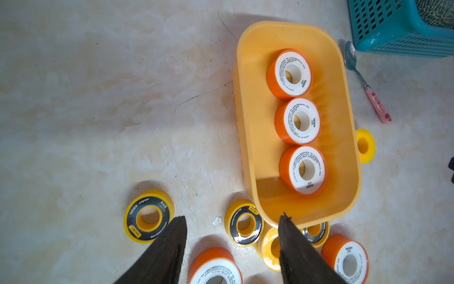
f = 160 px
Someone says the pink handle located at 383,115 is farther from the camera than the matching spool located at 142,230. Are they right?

Yes

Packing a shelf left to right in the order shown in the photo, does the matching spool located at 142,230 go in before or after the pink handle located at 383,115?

Before

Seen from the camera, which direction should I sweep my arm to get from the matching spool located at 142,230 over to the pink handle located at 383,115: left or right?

Right

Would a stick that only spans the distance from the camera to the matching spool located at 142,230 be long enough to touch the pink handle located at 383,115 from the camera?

No

